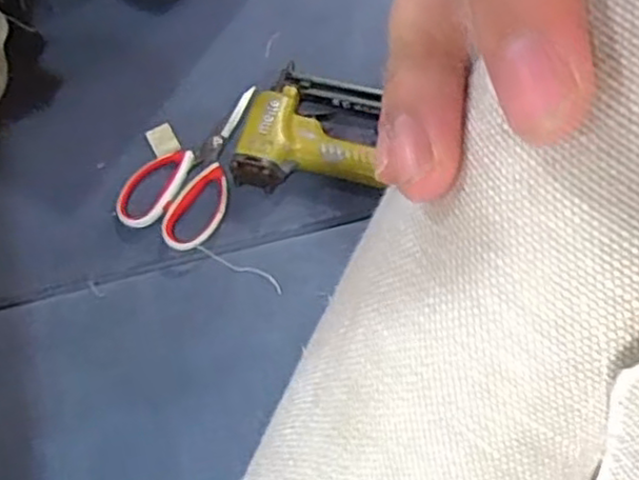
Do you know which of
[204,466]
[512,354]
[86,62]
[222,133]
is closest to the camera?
[512,354]

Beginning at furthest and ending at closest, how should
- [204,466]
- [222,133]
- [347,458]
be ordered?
[222,133], [204,466], [347,458]

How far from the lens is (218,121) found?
0.750 meters

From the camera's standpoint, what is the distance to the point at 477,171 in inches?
4.96

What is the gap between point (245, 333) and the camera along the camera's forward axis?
67.8cm

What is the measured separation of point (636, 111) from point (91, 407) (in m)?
0.621

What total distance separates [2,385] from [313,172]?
344 millimetres

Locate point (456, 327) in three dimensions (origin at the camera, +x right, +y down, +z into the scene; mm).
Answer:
(25, 16, 130)

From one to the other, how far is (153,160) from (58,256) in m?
0.130

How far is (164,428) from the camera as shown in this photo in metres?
0.650

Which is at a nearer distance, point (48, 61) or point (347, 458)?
point (347, 458)

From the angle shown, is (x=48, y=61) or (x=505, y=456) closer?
(x=505, y=456)

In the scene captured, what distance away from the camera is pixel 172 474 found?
25.07 inches

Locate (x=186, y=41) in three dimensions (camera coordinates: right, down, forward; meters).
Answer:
(-0.146, -0.218, 0.793)

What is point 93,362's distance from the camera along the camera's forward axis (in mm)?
665

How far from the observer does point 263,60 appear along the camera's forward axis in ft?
2.487

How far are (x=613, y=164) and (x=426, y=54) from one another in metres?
0.042

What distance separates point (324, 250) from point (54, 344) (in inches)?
10.52

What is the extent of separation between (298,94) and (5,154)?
12.23 inches

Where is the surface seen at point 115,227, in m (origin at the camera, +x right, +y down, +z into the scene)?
(-0.200, -0.012, 0.709)

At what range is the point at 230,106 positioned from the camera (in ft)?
2.471

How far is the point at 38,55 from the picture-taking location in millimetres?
803

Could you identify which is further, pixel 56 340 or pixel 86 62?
pixel 86 62
